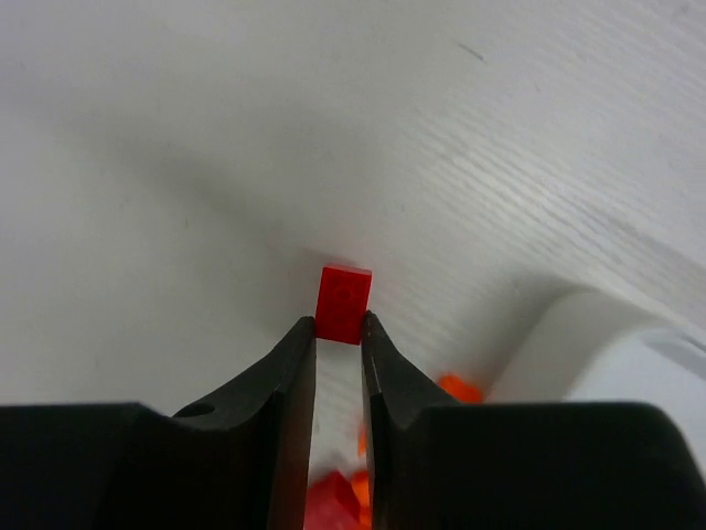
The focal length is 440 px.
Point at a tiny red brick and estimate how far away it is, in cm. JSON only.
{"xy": [344, 292], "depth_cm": 14.7}
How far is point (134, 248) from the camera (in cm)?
15.8
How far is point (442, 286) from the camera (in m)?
0.157
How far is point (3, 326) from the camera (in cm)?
16.7
